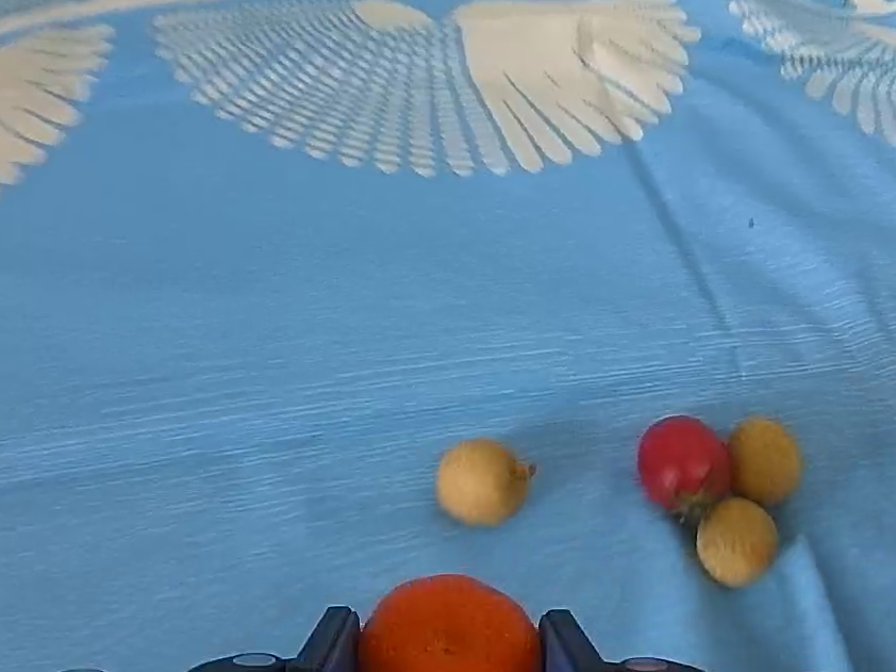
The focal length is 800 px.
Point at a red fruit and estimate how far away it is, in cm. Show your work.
Position in the image: (679, 457)
Endpoints: (661, 420), (706, 509)
Apparent size = √((706 - 661)² + (509 - 420)²) = 100 px
Actual size ≈ 3.1 cm
Distance = focal length · actual size / apparent size = 800 · 3.1 / 100 = 24.8 cm
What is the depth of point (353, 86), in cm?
32.3
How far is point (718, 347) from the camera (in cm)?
27.1
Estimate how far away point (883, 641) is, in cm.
22.0
